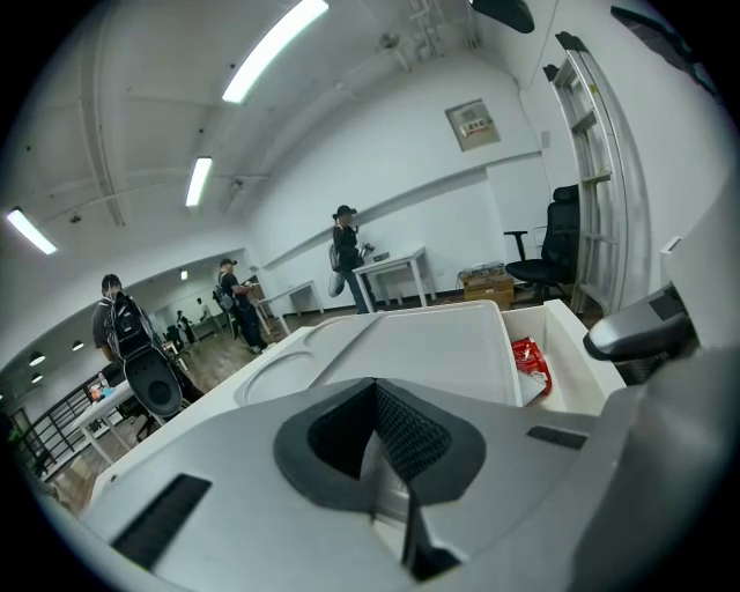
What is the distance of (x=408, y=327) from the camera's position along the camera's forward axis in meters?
0.180

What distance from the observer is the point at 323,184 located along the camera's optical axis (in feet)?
7.878

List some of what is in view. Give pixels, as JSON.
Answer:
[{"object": "single open drawer", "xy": [568, 346]}]

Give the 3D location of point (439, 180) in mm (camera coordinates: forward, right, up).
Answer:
(1807, 793, 1342)

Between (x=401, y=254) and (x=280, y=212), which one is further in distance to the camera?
(x=280, y=212)

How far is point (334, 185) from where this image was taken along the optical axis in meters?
2.338

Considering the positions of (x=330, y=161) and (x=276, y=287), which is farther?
(x=276, y=287)

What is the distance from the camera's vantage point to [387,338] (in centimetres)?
17.3

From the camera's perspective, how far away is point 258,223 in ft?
11.238

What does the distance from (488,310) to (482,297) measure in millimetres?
1977

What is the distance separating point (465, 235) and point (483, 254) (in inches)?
13.42

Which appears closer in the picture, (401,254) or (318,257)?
(401,254)

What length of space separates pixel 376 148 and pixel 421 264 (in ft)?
5.479

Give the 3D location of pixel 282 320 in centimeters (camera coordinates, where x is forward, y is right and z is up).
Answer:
(282.2, -157.9, -48.6)

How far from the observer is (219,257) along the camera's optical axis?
3810 millimetres

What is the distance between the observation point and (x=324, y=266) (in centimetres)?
312.3

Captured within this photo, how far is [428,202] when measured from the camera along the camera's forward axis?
2008 millimetres

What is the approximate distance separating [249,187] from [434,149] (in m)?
3.642
